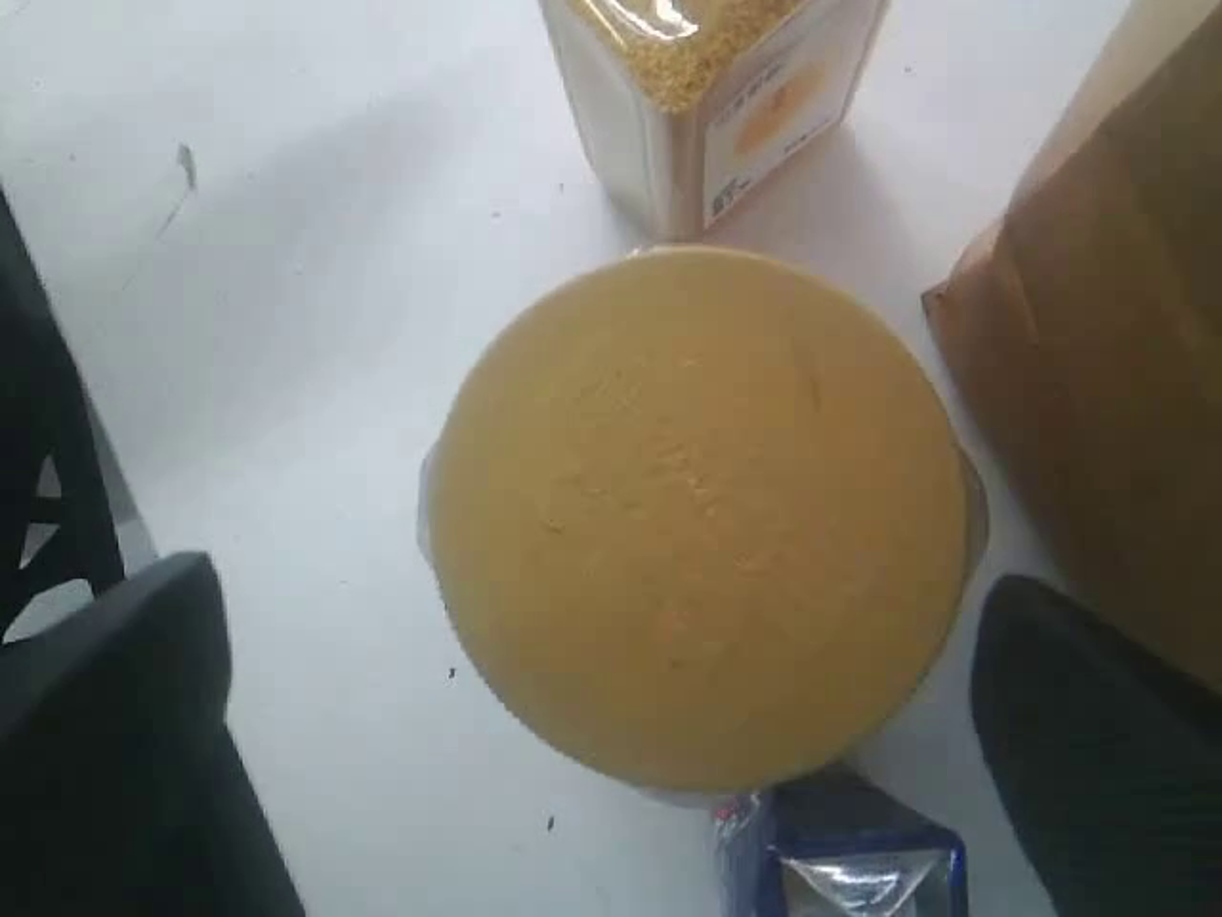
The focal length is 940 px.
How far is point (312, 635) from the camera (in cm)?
32.0
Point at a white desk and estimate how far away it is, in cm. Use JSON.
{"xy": [289, 289], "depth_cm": 34.1}
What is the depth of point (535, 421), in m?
0.157
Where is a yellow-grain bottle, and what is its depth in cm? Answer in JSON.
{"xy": [715, 86], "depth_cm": 20.9}
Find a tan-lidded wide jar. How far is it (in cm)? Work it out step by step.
Pixel: (699, 514)
Edges: (538, 302), (861, 738)
Apparent span = √((861 - 538)² + (738 - 302)²) = 543 px
True span ≈ 8.7 cm
Distance from the camera = focal length · true span / apparent span = 940 · 8.7 / 543 = 15.1 cm
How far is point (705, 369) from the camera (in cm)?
15.5
